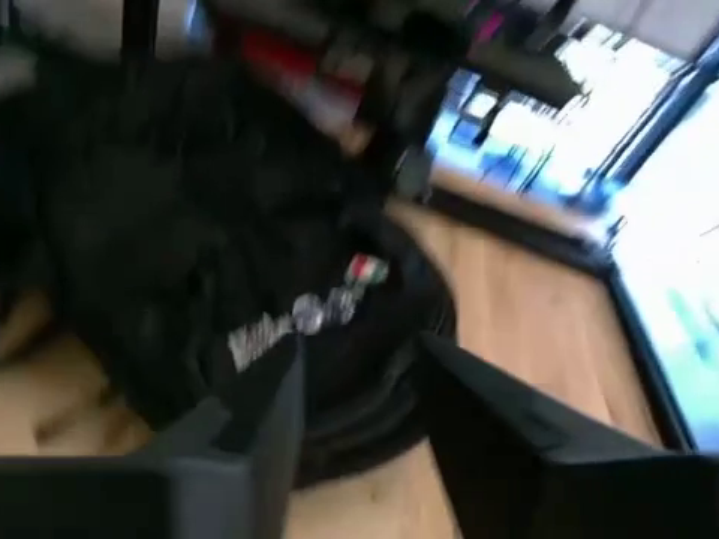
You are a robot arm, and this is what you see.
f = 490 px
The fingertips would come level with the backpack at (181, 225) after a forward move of 25 cm.
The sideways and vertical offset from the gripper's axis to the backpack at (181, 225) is 11 cm left and 4 cm down.
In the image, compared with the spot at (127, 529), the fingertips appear higher.
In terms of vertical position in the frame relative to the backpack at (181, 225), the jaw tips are further down.
